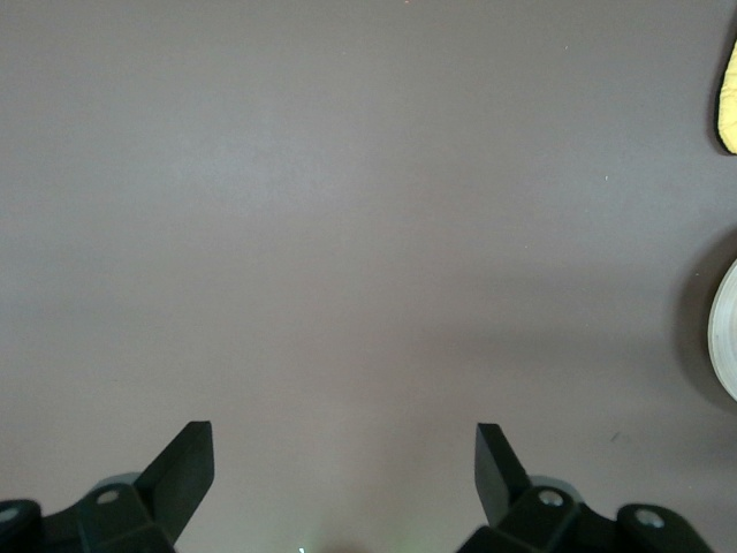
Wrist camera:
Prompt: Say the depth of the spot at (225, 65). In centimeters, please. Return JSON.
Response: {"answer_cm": 61.2}

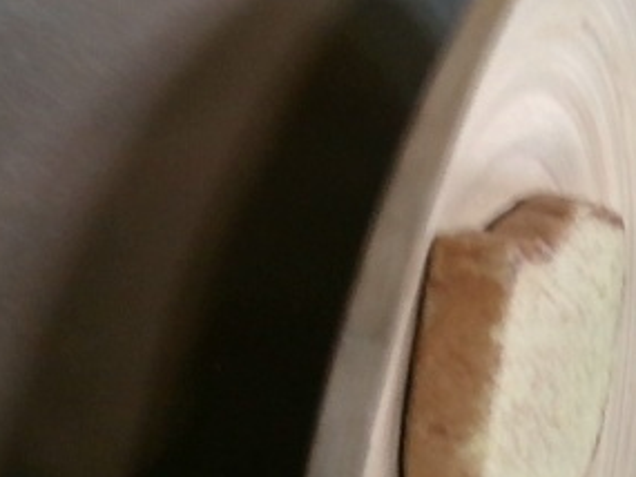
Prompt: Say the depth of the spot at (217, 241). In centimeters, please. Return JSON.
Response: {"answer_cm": 15.4}

